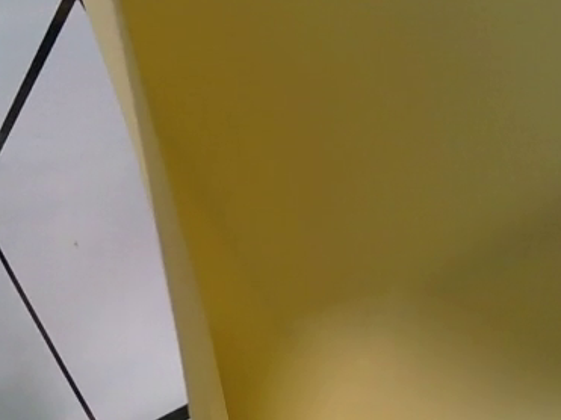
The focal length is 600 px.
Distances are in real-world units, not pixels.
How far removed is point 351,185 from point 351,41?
0.024 metres

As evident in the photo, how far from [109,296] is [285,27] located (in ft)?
0.303

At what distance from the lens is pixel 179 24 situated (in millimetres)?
123

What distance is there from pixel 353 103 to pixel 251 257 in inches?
1.54

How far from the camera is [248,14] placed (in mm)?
113

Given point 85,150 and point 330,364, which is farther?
point 85,150

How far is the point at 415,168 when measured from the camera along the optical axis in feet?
0.335

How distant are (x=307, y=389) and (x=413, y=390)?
2.4cm

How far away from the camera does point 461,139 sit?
0.097 metres

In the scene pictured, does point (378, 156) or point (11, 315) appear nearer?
point (378, 156)

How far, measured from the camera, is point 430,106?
0.098 meters

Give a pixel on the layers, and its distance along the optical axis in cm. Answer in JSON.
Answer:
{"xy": [368, 166], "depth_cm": 10.7}

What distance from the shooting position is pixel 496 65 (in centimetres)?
9.2

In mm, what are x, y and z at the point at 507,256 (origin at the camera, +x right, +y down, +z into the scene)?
(35, 7, 97)

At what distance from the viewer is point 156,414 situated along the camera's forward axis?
0.542ft

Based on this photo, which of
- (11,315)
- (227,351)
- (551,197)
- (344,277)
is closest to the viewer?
(551,197)

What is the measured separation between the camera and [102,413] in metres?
0.183

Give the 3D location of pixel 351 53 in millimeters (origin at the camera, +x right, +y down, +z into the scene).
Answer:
(11, -26, 104)
